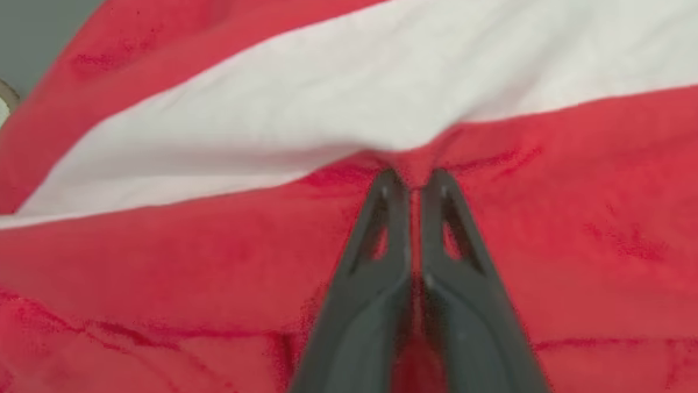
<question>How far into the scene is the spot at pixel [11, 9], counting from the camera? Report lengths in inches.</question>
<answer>approx. 25.5 inches</answer>
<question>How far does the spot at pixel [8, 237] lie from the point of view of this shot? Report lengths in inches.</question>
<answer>approx. 5.0 inches</answer>
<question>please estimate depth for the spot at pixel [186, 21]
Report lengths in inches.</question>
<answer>approx. 6.4 inches</answer>
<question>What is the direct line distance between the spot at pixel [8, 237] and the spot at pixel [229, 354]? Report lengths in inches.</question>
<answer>approx. 2.1 inches</answer>
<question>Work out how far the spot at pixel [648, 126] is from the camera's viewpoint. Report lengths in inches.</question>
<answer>approx. 4.6 inches</answer>
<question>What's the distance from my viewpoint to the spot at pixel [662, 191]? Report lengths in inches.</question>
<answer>approx. 4.7 inches</answer>
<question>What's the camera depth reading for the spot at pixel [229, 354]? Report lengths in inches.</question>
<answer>approx. 4.7 inches</answer>
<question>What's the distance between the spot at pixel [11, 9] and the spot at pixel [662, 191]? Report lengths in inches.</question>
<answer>approx. 28.2 inches</answer>
